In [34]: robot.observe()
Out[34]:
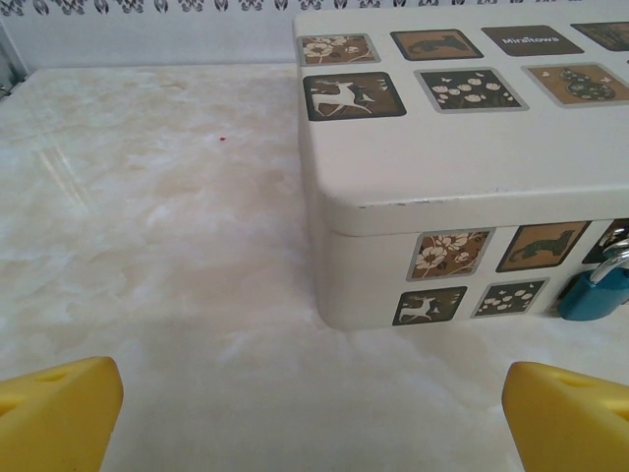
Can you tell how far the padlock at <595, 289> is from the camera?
about 16.1 cm
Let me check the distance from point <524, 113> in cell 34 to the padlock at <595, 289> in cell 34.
about 7.9 cm
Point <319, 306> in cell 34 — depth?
about 18.7 cm
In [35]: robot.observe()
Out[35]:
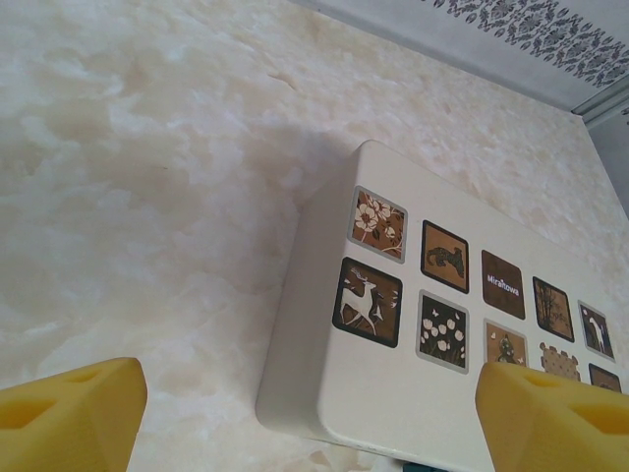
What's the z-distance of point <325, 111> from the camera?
about 36.7 cm
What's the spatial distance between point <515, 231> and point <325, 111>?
about 19.7 cm
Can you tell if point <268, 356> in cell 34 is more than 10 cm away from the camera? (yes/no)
yes
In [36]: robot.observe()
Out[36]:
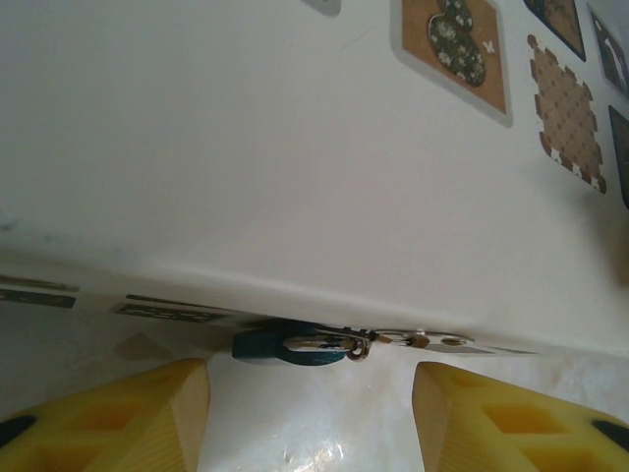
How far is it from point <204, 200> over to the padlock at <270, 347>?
about 5.7 cm
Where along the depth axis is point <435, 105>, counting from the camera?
about 7.9 cm
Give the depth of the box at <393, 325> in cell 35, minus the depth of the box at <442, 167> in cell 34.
7.0 cm
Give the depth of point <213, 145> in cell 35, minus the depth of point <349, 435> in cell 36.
14.7 cm
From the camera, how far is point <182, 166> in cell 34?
about 27.1 cm
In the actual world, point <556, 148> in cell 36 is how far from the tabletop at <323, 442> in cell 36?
about 12.2 cm
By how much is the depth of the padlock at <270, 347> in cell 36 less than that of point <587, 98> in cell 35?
60.2 cm
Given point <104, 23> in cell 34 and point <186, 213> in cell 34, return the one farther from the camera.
point <104, 23> in cell 34
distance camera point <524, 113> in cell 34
about 15.2 cm
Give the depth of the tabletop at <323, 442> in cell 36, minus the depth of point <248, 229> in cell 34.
-8.9 cm
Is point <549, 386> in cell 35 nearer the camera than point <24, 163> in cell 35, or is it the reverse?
point <549, 386> in cell 35
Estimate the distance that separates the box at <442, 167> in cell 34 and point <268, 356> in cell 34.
about 10.8 cm
